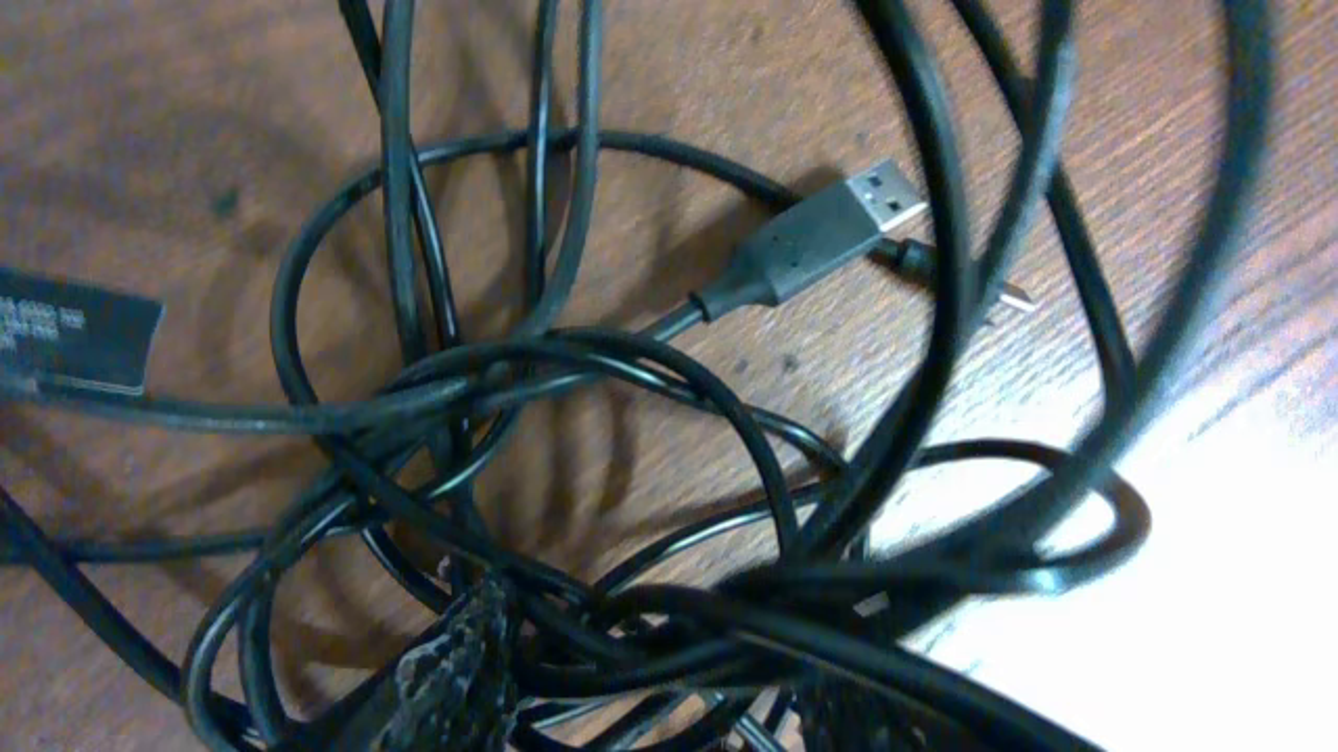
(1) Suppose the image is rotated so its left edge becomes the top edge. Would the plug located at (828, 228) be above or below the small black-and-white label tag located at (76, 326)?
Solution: below
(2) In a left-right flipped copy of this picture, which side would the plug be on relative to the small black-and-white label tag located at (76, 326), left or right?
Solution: left
